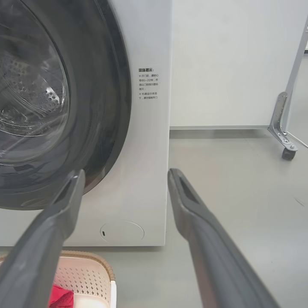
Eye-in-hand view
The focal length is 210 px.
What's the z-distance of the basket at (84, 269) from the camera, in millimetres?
about 411 millimetres

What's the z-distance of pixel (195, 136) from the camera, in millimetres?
about 1195 millimetres

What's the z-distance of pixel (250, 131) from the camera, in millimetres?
about 1144 millimetres

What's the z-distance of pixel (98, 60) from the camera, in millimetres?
about 304 millimetres

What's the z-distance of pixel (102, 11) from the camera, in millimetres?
about 277 millimetres

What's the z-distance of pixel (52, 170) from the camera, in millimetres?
about 390 millimetres

